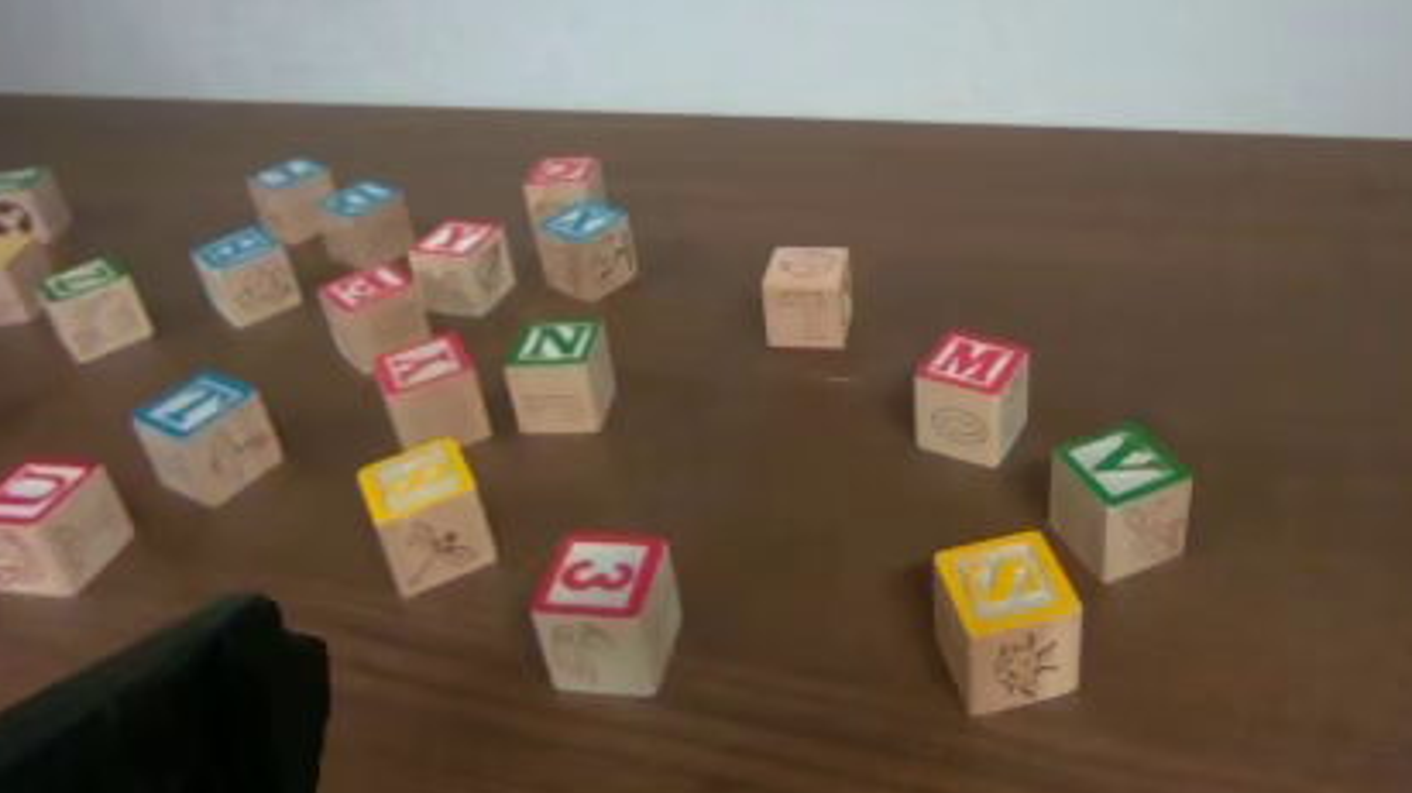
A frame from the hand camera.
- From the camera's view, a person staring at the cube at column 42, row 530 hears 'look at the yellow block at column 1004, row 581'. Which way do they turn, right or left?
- right
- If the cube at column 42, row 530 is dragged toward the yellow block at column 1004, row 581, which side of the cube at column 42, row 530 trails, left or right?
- left
